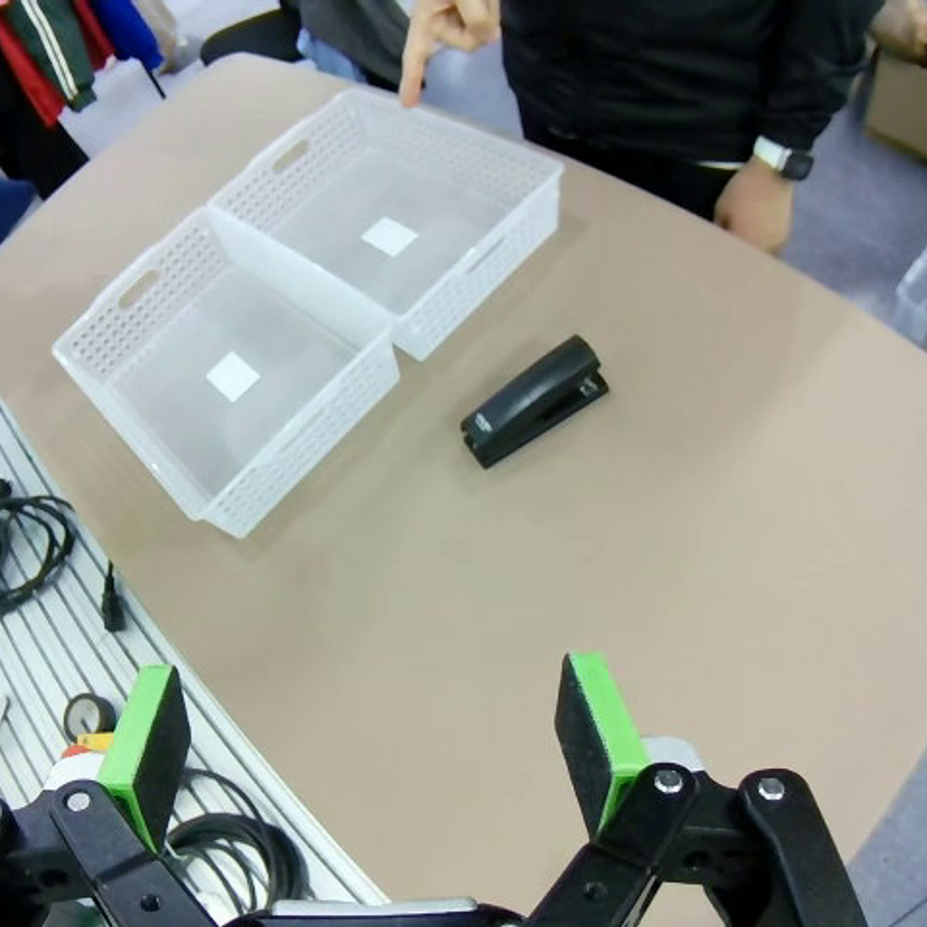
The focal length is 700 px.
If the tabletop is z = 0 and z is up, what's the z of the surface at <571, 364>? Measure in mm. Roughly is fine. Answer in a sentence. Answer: Its height is 50 mm.
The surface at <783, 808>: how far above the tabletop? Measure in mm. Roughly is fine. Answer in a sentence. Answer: It's 371 mm up.
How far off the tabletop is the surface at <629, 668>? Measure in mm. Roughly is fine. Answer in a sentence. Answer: Its height is 0 mm.
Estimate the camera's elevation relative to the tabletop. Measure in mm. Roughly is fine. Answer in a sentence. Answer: It's 479 mm up.
